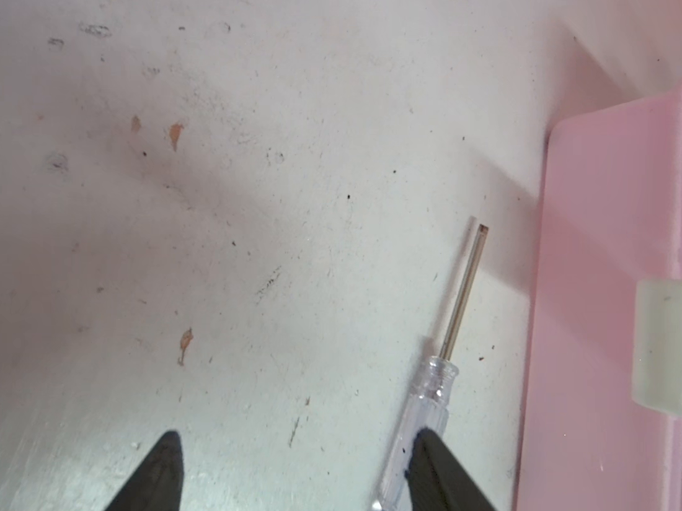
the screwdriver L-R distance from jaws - Right: 61mm
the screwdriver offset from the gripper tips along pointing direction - 70mm
